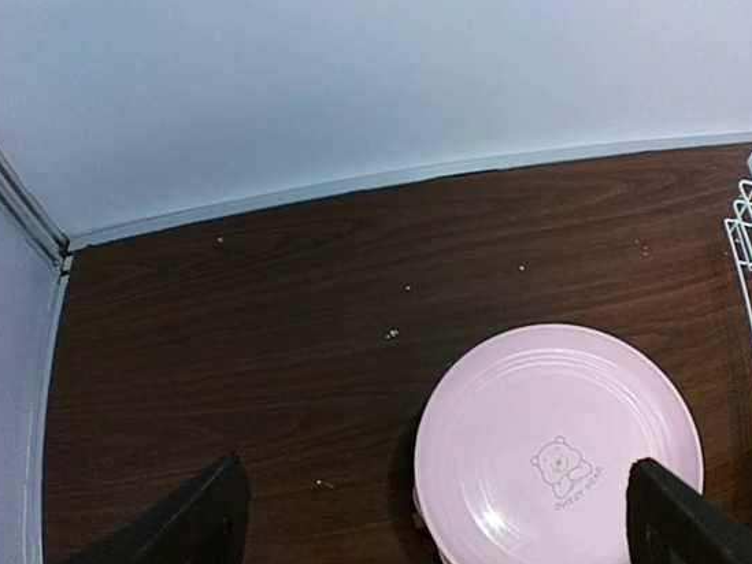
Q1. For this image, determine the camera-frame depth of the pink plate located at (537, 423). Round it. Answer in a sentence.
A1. That's 29 centimetres.

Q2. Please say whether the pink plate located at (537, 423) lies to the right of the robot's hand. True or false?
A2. True.

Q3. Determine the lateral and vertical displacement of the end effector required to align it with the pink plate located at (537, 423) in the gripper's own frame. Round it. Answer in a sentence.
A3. The gripper should go 7 centimetres to the right and 14 centimetres down.

